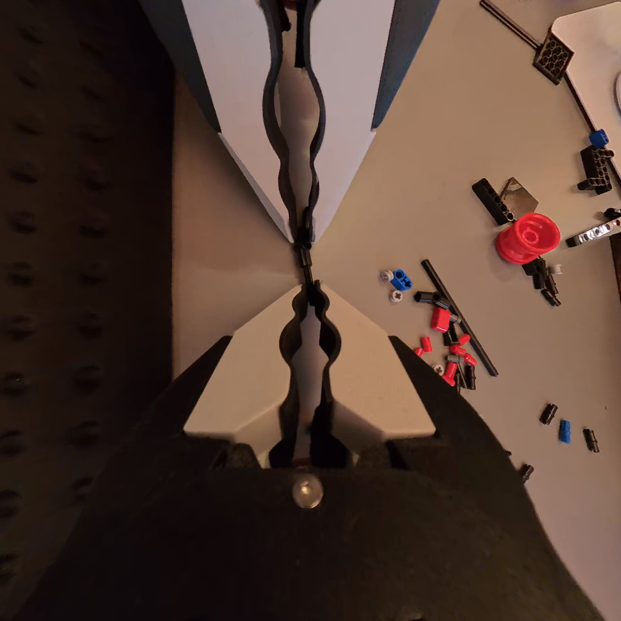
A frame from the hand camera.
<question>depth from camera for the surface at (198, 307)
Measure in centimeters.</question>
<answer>Roughly 13.9 cm</answer>
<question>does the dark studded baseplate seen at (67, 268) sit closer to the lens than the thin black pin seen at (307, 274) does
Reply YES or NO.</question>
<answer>YES</answer>
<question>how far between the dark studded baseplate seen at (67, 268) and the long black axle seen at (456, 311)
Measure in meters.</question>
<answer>Roughly 0.215 m</answer>
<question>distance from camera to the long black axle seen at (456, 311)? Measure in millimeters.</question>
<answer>Roughly 179 mm</answer>
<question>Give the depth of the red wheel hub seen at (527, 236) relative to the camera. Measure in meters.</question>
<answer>Roughly 0.193 m</answer>
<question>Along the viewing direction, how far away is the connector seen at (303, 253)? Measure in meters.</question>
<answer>Roughly 0.153 m</answer>
